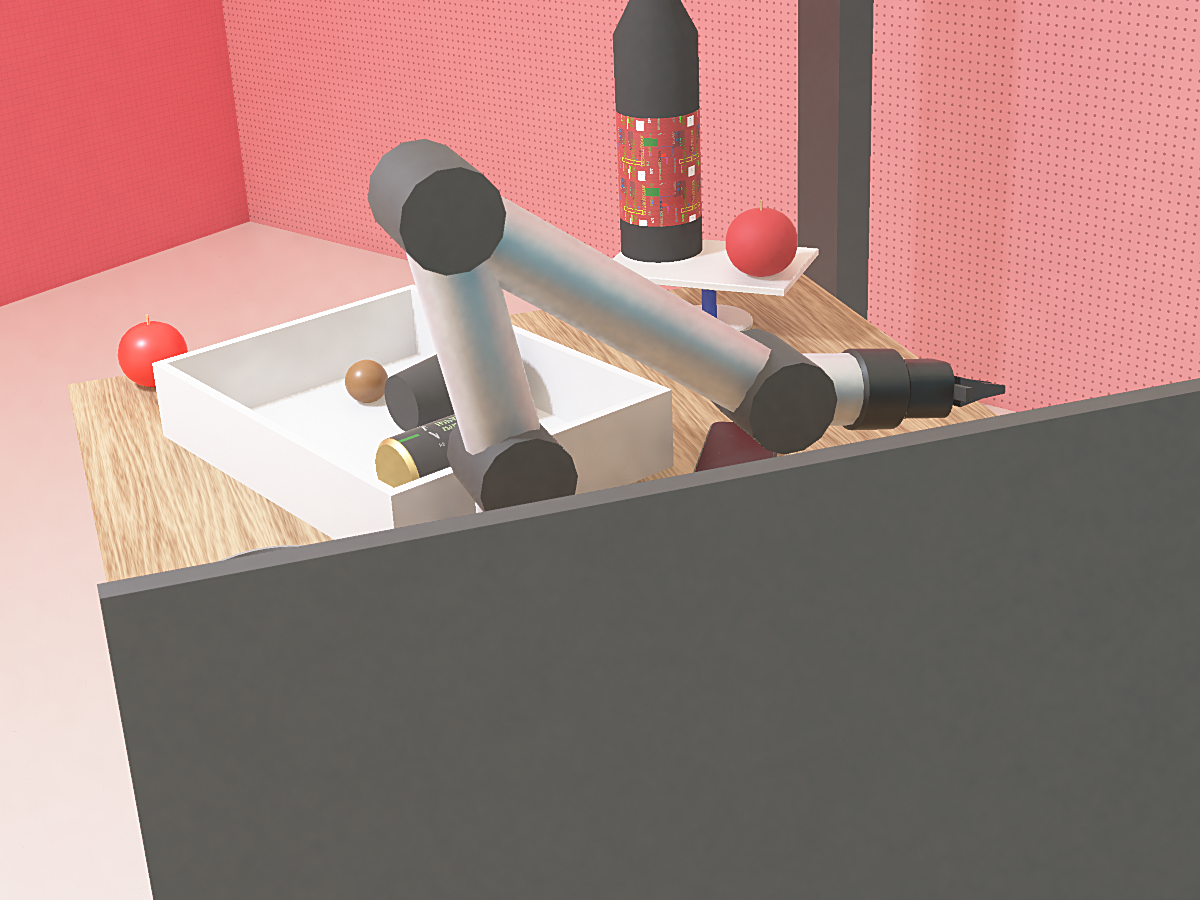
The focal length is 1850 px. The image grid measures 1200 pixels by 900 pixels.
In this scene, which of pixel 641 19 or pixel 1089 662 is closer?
pixel 1089 662

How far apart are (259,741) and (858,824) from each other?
46.6 cm

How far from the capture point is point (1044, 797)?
4.714 ft

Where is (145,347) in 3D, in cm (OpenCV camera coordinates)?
(-45.6, -10.3, 185.1)

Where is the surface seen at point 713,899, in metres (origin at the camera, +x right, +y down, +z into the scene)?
(0.084, 0.333, 1.368)

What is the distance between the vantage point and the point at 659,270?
6.326ft

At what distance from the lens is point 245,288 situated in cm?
501.5

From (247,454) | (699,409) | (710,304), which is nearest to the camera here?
(247,454)

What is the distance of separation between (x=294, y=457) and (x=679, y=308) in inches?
14.74

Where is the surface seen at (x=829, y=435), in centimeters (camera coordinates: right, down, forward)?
(21.3, -1.3, 171.2)

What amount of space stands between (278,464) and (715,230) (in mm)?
2924

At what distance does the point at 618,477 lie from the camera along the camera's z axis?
1.624 metres

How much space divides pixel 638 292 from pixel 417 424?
1.236ft

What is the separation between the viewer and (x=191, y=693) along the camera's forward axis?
116.1cm

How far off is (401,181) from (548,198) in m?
3.475

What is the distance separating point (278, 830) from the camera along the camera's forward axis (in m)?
1.222

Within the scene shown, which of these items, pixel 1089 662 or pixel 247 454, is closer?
pixel 1089 662

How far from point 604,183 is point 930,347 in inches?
37.94

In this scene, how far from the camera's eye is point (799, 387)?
1.466m

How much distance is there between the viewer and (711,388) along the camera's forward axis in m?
1.456

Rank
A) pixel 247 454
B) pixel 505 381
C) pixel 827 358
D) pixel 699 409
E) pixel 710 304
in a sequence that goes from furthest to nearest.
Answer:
pixel 710 304
pixel 699 409
pixel 247 454
pixel 827 358
pixel 505 381

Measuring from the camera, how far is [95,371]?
4507 millimetres
